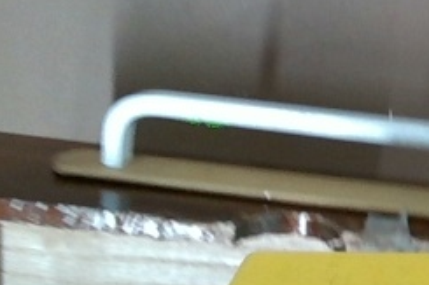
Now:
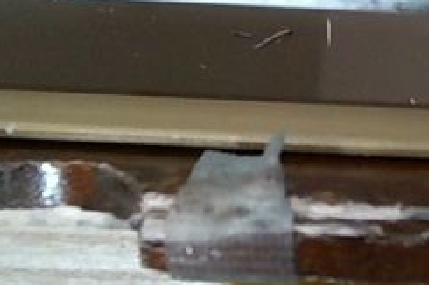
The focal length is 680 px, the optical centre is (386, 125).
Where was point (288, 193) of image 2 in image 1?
[411, 237]
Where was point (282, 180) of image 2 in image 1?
[408, 231]
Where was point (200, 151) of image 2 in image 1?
[365, 213]
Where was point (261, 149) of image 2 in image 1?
[396, 214]
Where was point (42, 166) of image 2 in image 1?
[297, 217]
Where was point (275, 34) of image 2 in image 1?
hidden
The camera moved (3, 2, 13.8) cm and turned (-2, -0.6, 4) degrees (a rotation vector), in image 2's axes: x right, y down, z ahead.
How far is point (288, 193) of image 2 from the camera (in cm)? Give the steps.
In image 1: (411, 237)
Lens distortion: small
With the camera's turn undone = (411, 237) rotated by (2, 0.6, -4) degrees = (425, 211)
Shift in x = 425 - 288 = 137 px
Pixels from centre = 425 - 386 = 39 px
Depth = (focal length * move right - pixels from centre * move ahead) / shift = (680 * 3 - 39 * 13.8) / 137 = (2040 - 538.2) / 137 = 1501.8 / 137 = 11.0 cm
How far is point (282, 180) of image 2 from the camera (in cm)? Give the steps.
In image 1: (408, 231)
Lens distortion: small
With the camera's turn undone = (408, 231) rotated by (2, 0.6, -4) degrees = (421, 205)
Shift in x = 421 - 282 = 139 px
Pixels from centre = 421 - 386 = 35 px
Depth = (focal length * move right - pixels from centre * move ahead) / shift = (680 * 3 - 35 * 13.8) / 139 = (2040 - 483) / 139 = 1557 / 139 = 11.2 cm
